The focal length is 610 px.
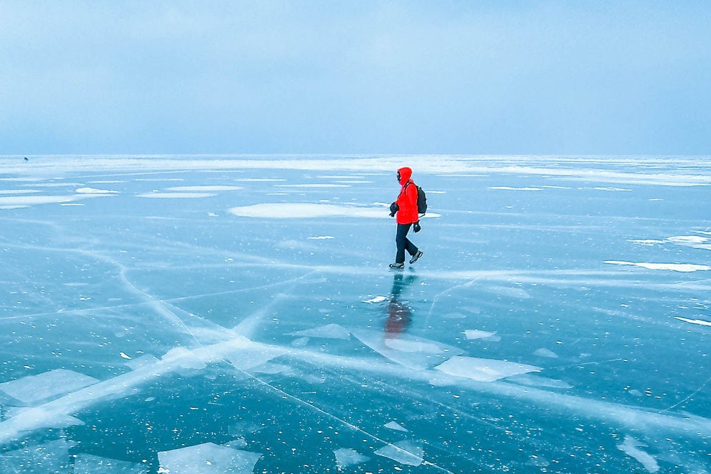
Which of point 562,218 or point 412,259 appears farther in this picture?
point 562,218

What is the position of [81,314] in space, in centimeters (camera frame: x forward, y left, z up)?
(504, 245, -69)

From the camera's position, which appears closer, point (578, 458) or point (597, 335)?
point (578, 458)

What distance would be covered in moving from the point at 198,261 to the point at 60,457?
5.14 meters

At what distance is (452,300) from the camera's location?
6209 mm

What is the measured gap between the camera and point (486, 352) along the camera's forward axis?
15.2ft

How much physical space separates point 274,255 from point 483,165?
42.0 m

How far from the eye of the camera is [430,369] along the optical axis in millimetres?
4203

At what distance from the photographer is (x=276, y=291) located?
20.6ft

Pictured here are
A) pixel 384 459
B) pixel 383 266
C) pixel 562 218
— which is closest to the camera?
pixel 384 459

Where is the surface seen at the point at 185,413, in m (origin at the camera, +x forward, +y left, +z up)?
(3.22, 0.97, -1.01)

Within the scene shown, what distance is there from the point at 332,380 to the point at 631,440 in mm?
1692

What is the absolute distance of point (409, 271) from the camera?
25.0ft

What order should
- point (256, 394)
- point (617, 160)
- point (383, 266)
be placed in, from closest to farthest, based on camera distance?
point (256, 394), point (383, 266), point (617, 160)

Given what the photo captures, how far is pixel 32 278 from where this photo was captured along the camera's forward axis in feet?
20.7

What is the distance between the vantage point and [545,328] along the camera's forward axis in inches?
209

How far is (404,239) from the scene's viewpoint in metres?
7.67

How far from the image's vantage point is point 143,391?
11.4ft

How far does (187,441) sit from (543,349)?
2.91 meters

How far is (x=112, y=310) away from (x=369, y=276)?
320 cm

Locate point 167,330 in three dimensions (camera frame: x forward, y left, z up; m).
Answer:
(4.76, 1.56, -0.77)

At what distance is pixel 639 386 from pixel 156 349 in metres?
3.27

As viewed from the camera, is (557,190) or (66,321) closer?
(66,321)
